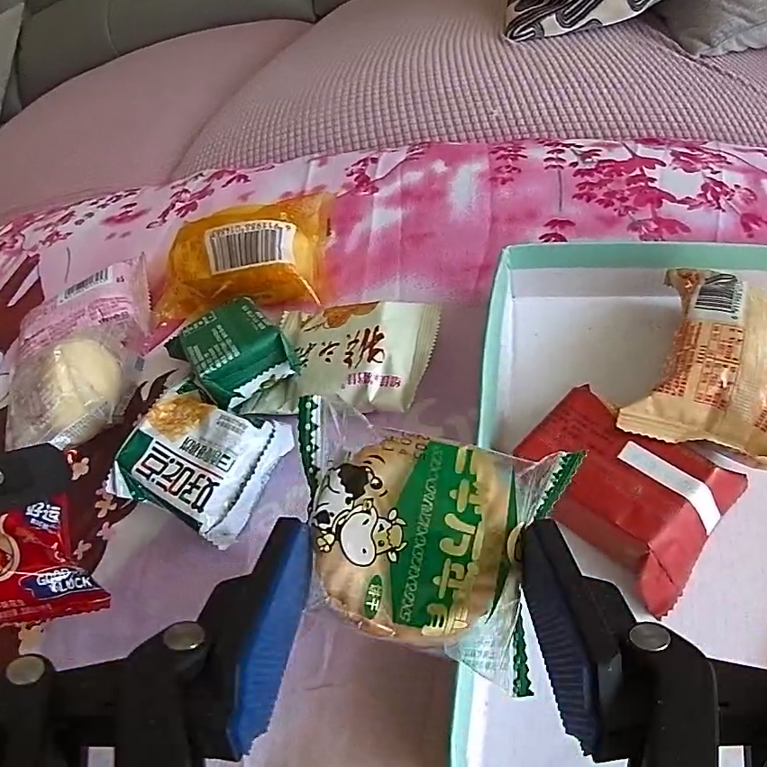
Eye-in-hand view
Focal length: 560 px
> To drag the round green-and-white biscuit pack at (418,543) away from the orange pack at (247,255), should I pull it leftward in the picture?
No.
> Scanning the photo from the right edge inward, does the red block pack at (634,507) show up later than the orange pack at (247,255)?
No.
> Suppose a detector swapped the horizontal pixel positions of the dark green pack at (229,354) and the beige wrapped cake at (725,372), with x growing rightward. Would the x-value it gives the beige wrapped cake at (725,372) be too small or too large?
Too small.
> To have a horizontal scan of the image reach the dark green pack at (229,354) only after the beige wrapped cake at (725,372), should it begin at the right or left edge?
Right.
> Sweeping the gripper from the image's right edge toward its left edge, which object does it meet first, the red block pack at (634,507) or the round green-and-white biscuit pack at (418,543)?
The red block pack.
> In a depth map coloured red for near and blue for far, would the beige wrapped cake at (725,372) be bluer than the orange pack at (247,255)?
No.
